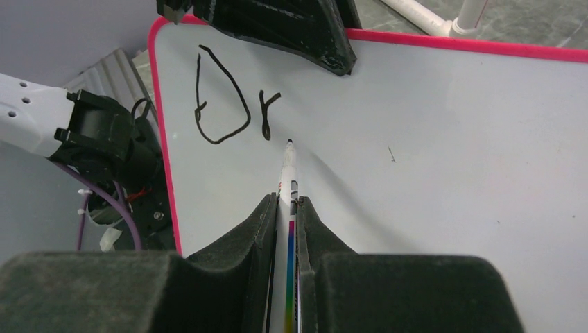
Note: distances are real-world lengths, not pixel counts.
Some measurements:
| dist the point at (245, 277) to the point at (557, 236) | 19 centimetres. |
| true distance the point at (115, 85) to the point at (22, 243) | 29 centimetres. |
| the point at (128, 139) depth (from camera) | 36 centimetres. |
